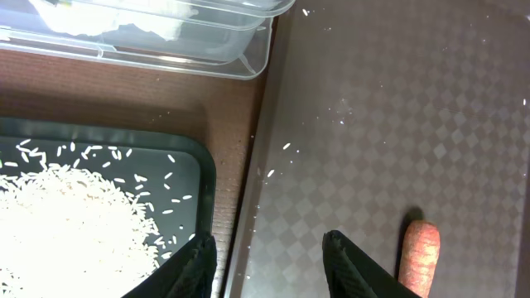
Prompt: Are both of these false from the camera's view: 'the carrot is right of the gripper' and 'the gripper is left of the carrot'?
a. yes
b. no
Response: b. no

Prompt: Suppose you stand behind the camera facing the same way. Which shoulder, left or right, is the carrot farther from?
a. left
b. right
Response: a. left

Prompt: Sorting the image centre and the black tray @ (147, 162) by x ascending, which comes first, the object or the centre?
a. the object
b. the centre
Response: a. the object

